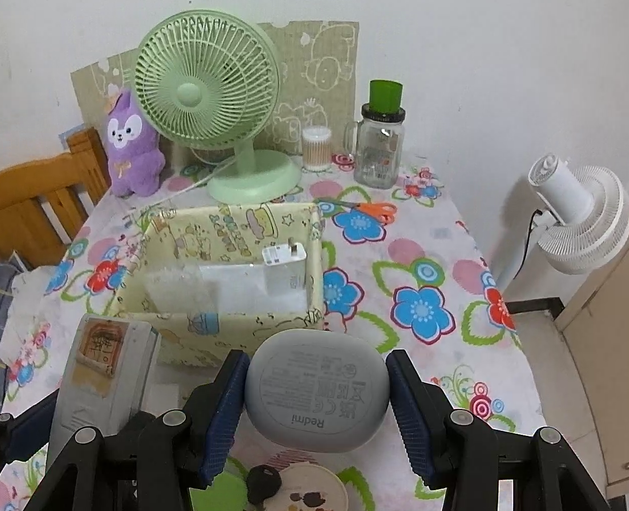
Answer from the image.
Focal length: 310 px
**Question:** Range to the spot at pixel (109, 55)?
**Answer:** Around 43.0 cm

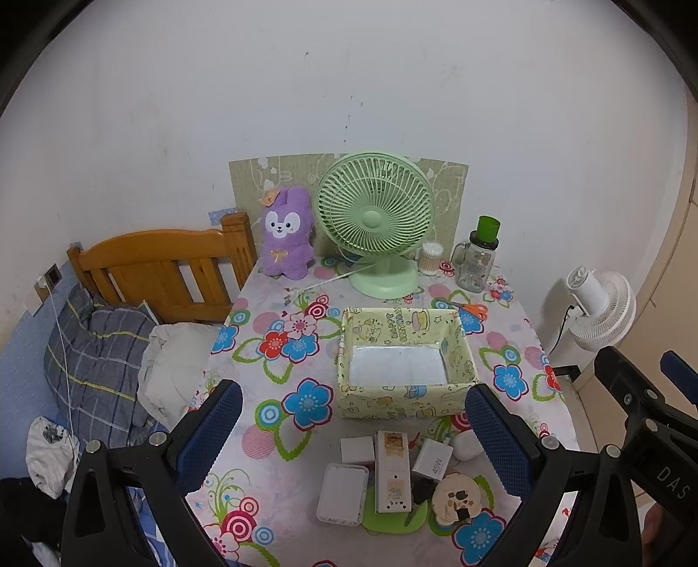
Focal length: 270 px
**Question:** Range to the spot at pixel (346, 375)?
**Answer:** Around 36.5 cm

